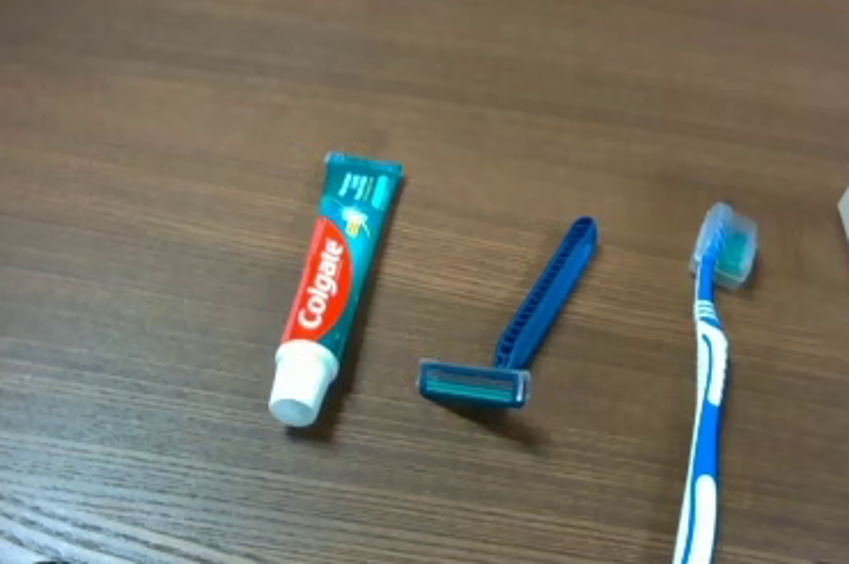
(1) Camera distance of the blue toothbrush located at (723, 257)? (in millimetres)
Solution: 312 mm.
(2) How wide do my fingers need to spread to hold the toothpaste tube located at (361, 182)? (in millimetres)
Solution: 22 mm.
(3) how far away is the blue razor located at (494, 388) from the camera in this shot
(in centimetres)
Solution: 25.6 cm.
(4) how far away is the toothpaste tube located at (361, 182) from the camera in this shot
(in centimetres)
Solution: 31.9 cm.
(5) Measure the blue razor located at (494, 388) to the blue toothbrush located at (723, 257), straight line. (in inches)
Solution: 5.0 in.
